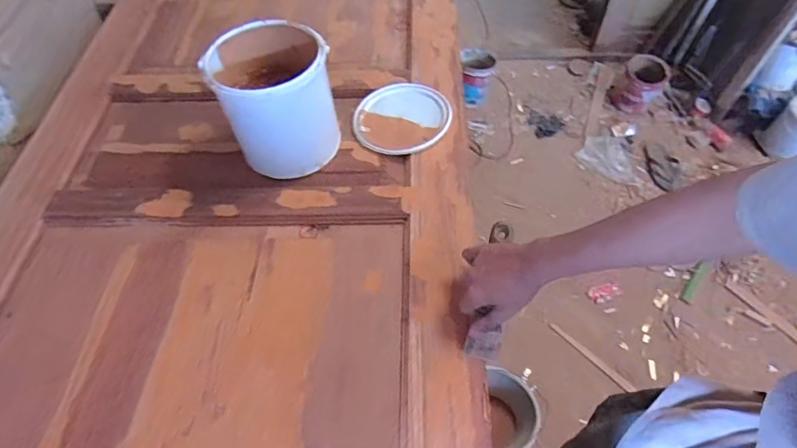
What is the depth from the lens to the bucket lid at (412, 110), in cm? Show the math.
Edges: (352, 118), (453, 117)
True size across the view ≈ 18.6 cm
Size in the image = √((453 - 352)² + (118 - 117)²) = 101 px
Focal length ≈ 470 px
Depth = focal length · true size / size in the image = 470 · 18.6 / 101 = 86.6 cm
